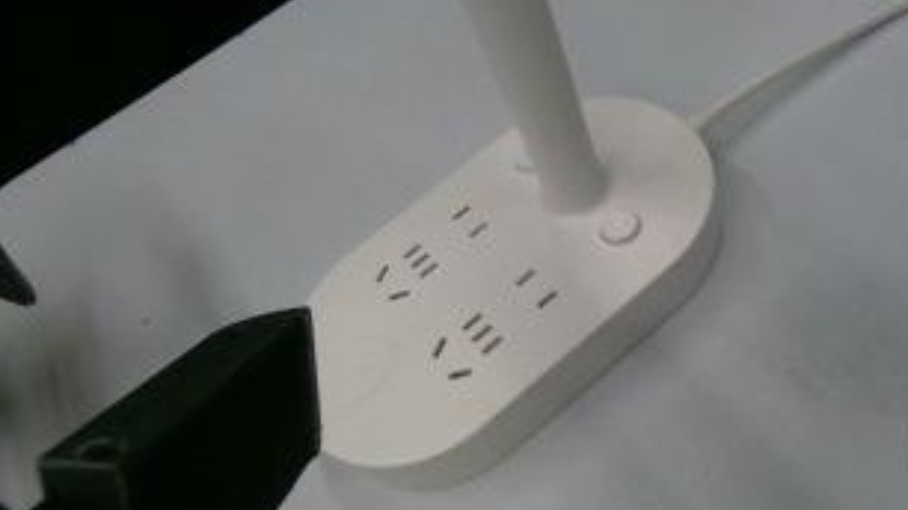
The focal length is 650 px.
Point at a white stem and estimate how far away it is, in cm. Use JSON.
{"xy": [520, 60], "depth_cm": 18.1}
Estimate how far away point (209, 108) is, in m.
0.403
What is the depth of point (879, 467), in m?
0.195
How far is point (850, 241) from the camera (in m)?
0.238
